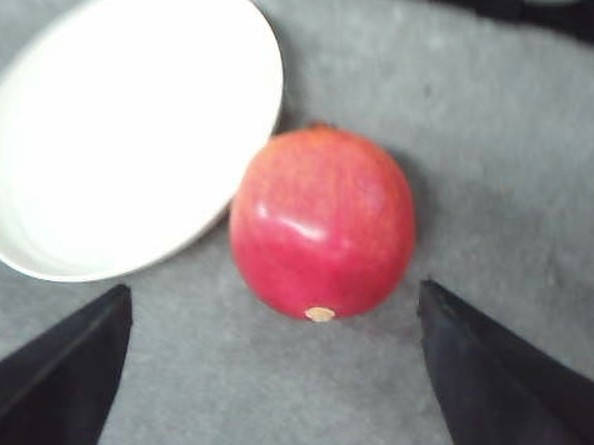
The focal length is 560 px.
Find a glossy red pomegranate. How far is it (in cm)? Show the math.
Location: (323, 223)
Endpoints: (282, 313), (365, 138)
Size in the image = √((365 − 282)² + (313 − 138)²) = 194 px
Actual size ≈ 7.7 cm
Depth = focal length × actual size ÷ size in the image = 560 × 7.7 ÷ 194 = 22.2 cm
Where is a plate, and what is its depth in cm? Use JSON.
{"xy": [119, 124], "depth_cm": 35.6}
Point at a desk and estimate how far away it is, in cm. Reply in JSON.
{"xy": [513, 155], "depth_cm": 26.3}
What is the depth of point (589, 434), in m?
0.070
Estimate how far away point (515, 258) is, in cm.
24.3
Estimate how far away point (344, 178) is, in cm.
21.0
